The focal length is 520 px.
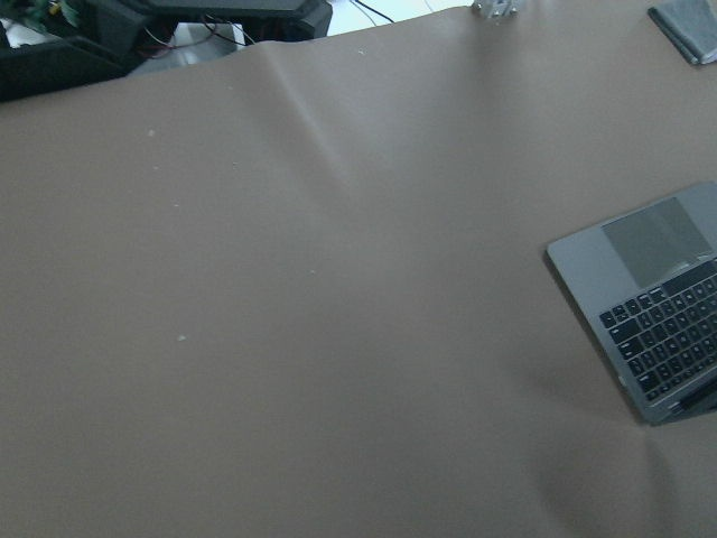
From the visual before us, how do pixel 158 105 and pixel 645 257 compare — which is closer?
pixel 158 105

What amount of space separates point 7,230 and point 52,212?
0.128 ft

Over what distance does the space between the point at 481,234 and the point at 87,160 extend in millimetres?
411

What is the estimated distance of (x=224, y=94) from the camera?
0.576 m

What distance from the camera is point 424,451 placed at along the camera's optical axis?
470mm

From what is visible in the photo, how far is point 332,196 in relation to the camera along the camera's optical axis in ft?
1.819

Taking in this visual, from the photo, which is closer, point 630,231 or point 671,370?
point 671,370

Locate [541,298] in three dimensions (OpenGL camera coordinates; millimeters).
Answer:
(197, -29, -564)

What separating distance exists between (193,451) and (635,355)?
0.451 meters

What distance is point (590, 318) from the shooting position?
0.558 m

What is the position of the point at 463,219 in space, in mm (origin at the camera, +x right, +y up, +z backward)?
(116, 59, -582)

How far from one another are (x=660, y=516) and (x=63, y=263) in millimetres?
603

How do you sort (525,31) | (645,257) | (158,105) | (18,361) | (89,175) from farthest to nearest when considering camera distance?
1. (525,31)
2. (645,257)
3. (158,105)
4. (89,175)
5. (18,361)

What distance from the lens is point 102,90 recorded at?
0.543 metres

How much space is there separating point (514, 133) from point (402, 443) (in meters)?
0.407

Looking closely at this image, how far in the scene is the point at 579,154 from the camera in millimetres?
665

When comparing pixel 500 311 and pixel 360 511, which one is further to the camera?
pixel 500 311

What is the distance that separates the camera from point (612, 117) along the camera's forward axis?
2.326 feet

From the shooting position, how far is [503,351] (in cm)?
52.8

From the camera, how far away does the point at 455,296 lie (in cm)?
54.1

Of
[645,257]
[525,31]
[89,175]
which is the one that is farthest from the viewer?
[525,31]

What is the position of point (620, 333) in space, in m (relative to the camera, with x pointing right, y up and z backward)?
(0.280, -0.066, -0.559)

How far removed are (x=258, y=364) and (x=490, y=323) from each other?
0.782ft
